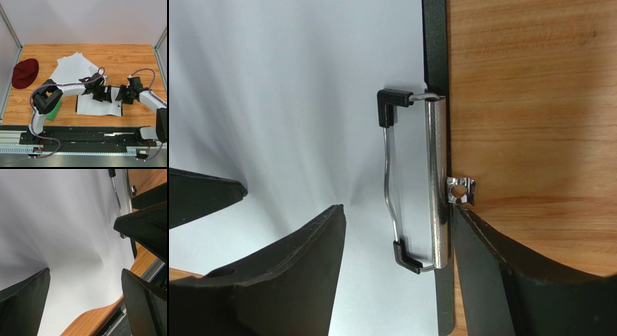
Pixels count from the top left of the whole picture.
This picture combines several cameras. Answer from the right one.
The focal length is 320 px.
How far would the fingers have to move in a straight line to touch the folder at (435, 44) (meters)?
0.075m
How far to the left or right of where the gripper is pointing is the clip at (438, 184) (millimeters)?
18mm right
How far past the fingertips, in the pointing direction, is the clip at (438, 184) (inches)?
0.2in
